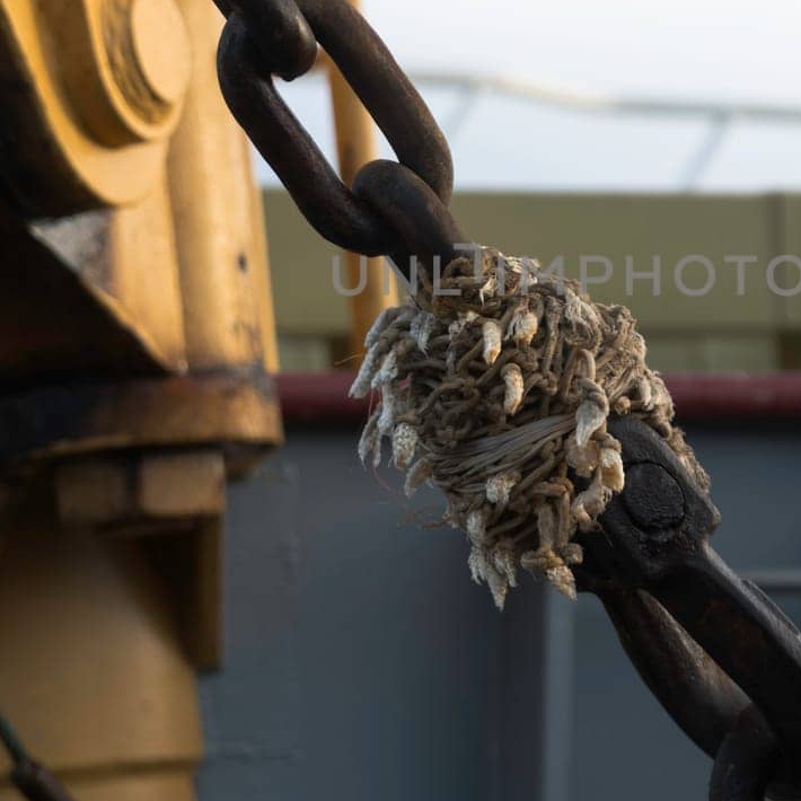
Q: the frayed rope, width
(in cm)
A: ~11.9 centimeters
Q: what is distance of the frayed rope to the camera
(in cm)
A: ~105.1 centimeters
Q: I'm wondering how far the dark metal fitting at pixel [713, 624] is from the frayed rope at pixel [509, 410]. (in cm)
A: ~11.6 centimeters
